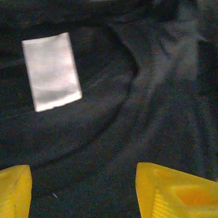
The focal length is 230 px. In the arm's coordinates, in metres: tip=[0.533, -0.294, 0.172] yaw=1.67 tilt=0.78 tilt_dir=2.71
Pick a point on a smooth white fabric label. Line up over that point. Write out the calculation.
Smooth white fabric label: at (51, 71)
Where the gripper would land: (39, 162)
Error right in the picture ≈ 0.003 m
Error up in the picture ≈ 0.058 m
Picture right, in the arm's axes = (cos(yaw), sin(yaw)) = (cos(1.67), sin(1.67)) = (-0.099, 0.995)
Picture up, in the arm's axes = (-sin(yaw), cos(yaw)) = (-0.995, -0.099)
Move = error right * picture right + error up * picture up = 0.003 * (-0.099, 0.995) + 0.058 * (-0.995, -0.099) = (-0.058, -0.003) m
New position = tip + move = (0.533, -0.294) + (-0.058, -0.003) = (0.475, -0.297) m
Distance to move = sqrt((-0.058)^2 + (-0.003)^2) = 0.058 m
Already lined up (within 0.02 m)? 0.058 >= 0.02, so no
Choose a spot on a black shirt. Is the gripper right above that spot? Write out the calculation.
Black shirt: at (140, 124)
Where the gripper would land: (39, 162)
Error right in the picture ≈ 0.084 m
Error up in the picture ≈ 0.026 m
Picture right, in the arm's axes = (cos(yaw), sin(yaw)) = (cos(1.67), sin(1.67)) = (-0.099, 0.995)
Picture up, in the arm's axes = (-sin(yaw), cos(yaw)) = (-0.995, -0.099)
Move = error right * picture right + error up * picture up = 0.084 * (-0.099, 0.995) + 0.026 * (-0.995, -0.099) = (-0.034, 0.081) m
New position = tip + move = (0.533, -0.294) + (-0.034, 0.081) = (0.499, -0.213) m
Distance to move = sqrt((-0.034)^2 + 0.081^2) = 0.088 m
Lined up (within 0.02 m)? 0.088 >= 0.02, so no
